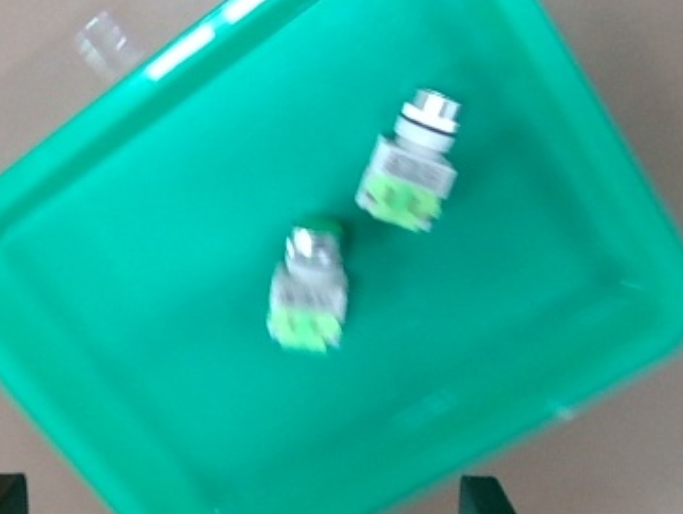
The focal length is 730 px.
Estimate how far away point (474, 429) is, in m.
0.401
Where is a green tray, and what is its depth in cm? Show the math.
Pixel: (104, 273)
Edge pixels: (70, 460), (581, 76)
Size in pixels = √((581 − 70)² + (460 − 76)²) = 639 px
Actual size ≈ 32.2 cm
Distance = focal length × actual size ÷ size in pixels = 730 × 32.2 ÷ 639 = 36.8 cm
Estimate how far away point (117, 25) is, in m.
0.364
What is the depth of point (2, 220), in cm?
38.0
